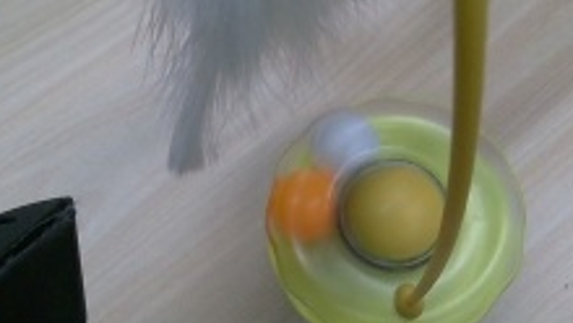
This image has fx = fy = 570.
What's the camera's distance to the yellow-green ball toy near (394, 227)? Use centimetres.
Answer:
The depth is 17.5cm.
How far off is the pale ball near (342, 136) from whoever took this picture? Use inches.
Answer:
Somewhere near 7.5in.
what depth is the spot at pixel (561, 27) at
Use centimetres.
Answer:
26.2cm, roughly.
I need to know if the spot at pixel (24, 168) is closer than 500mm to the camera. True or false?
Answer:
True
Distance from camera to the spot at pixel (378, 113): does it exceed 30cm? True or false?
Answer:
False
